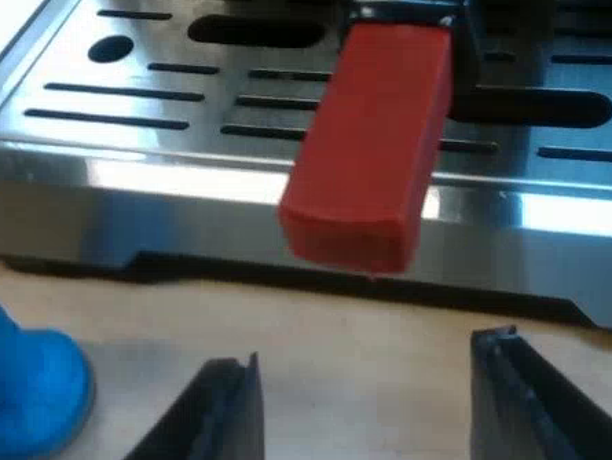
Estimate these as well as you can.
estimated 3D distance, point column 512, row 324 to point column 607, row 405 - 4cm
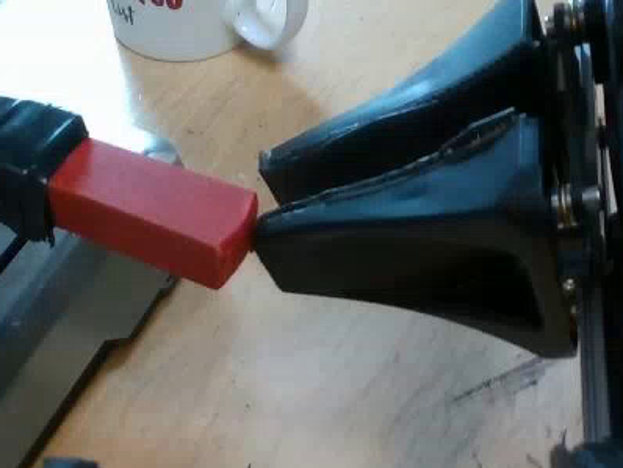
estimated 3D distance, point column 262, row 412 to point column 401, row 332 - 7cm
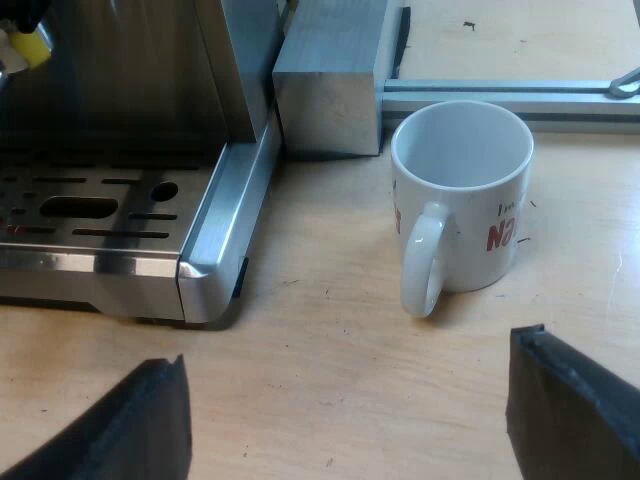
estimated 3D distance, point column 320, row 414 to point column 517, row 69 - 37cm
